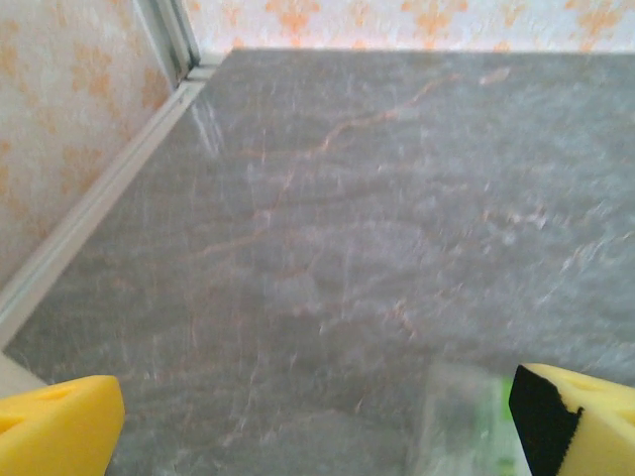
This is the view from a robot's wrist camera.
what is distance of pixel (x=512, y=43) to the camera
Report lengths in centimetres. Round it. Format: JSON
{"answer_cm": 38}
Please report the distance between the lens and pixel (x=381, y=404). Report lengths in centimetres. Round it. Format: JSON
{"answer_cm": 19}
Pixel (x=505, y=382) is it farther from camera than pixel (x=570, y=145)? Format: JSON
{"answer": false}
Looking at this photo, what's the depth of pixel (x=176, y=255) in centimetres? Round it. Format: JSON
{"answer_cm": 26}
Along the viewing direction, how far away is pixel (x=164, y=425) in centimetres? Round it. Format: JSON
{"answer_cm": 19}
